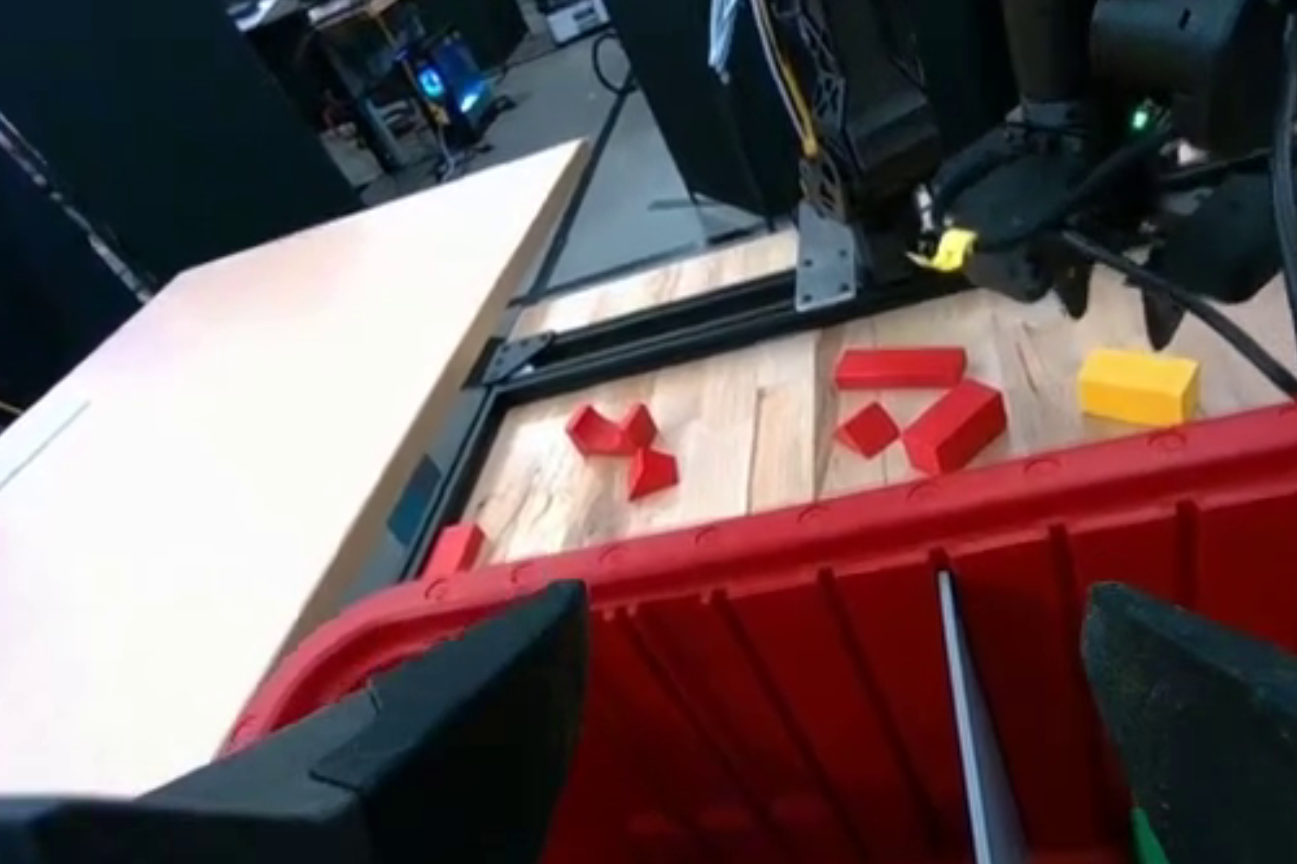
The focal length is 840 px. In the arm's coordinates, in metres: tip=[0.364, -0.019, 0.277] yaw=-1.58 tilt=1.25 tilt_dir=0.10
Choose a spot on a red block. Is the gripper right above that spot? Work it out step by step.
Red block: pixel (953, 429)
Spot straight below the gripper: below the image
Offset right in the image ~ 0.031 m
Offset up in the image ~ 0.342 m
Image right, in the arm's axes = (cos(yaw), sin(yaw)) = (cos(-1.58), sin(-1.58)) = (-0.009, -1.000)
Image up, in the arm's axes = (-sin(yaw), cos(yaw)) = (1.000, -0.009)
Move = offset right * image right + offset up * image up = 0.031 * (-0.009, -1.000) + 0.342 * (1.000, -0.009) = (0.342, -0.034) m
Goal = tip + move = (0.364, -0.019) + (0.342, -0.034) = (0.706, -0.053) m
Length of the move = sqrt(0.342**2 + (-0.034)**2) = 0.344 m
Lined up (within 0.02 m)? 0.344 >= 0.02, so no
